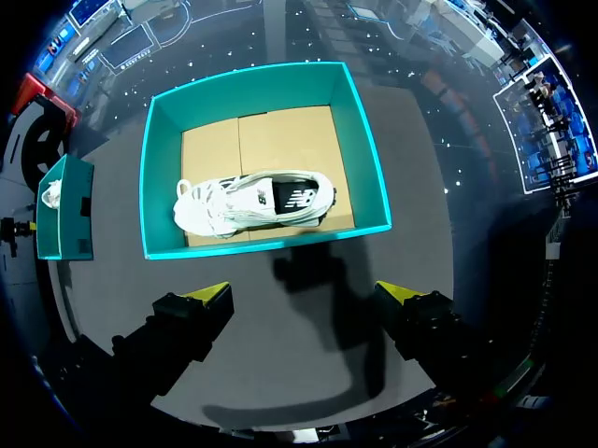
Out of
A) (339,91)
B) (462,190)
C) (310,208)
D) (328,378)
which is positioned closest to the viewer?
(310,208)

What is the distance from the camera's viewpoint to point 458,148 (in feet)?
1.460

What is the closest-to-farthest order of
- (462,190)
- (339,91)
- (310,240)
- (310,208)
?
(310,240) < (310,208) < (339,91) < (462,190)

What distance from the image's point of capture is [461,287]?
0.404 m

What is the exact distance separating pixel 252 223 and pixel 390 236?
287 mm

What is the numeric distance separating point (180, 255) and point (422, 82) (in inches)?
30.90

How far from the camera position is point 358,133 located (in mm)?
295

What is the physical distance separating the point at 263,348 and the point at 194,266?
231 mm

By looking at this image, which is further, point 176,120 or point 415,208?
point 415,208

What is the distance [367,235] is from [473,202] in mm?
387

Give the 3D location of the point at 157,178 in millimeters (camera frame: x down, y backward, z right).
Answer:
(-65, -279, -259)

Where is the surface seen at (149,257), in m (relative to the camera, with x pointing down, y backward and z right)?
(0.063, -0.226, -0.228)

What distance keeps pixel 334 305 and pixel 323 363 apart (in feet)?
0.511

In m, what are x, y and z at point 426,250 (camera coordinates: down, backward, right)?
(0.085, -0.404, 0.294)

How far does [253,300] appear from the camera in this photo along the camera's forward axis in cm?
36.6

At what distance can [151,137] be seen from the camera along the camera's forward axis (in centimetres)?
25.5

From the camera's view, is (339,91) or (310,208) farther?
(339,91)

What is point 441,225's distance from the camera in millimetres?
414

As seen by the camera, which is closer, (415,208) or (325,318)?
(325,318)

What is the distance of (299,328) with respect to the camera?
366mm

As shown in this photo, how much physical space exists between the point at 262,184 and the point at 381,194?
16.9 centimetres

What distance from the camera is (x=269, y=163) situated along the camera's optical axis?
0.389 m

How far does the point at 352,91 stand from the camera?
27.3 centimetres
